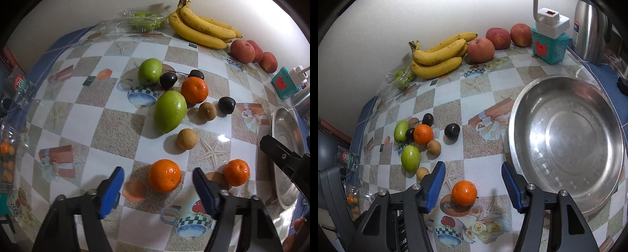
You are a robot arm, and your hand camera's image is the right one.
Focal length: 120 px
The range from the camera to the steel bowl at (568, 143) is 144 mm.
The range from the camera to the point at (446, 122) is 230 mm.
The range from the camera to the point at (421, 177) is 178 mm.
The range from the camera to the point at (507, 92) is 212 mm.
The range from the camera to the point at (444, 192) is 176 mm.
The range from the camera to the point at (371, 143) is 306 mm.
